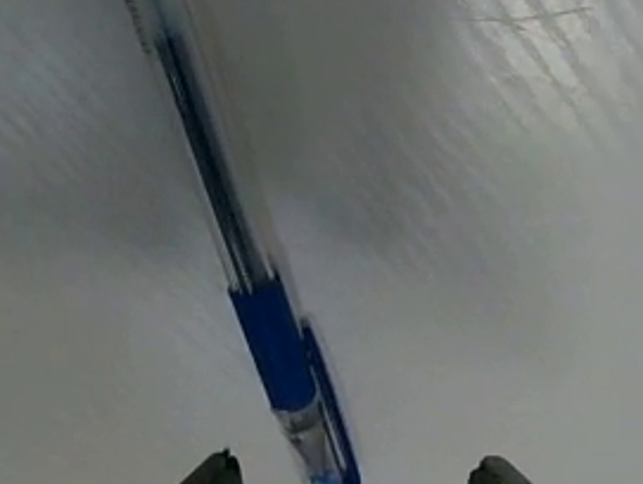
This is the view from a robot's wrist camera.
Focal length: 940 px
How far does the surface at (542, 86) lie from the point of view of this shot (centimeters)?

16.3 centimeters.

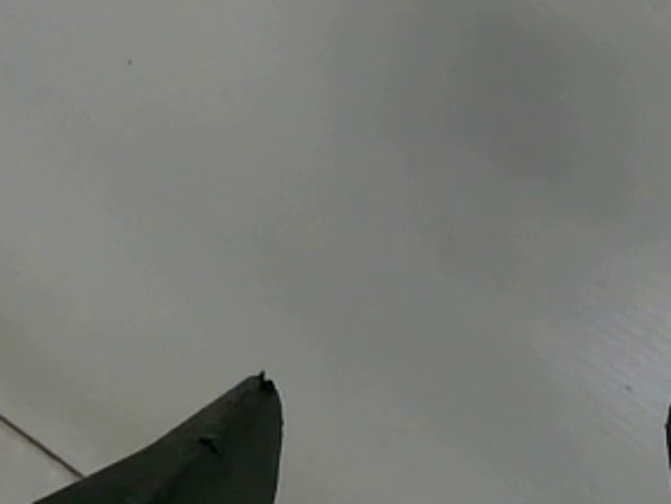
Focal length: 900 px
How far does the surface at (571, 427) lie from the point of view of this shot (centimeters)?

33.4 centimeters.

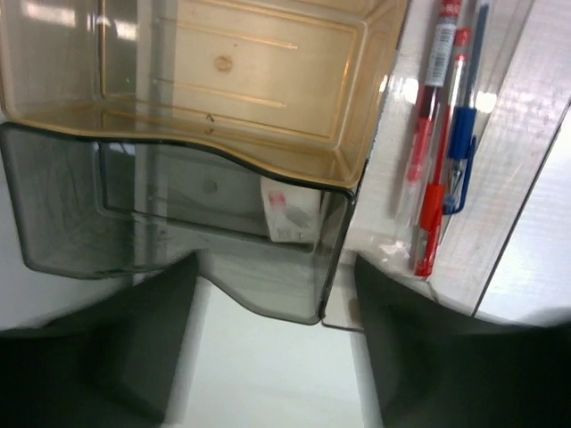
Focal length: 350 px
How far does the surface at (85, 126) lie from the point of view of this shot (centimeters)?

16.6 centimeters.

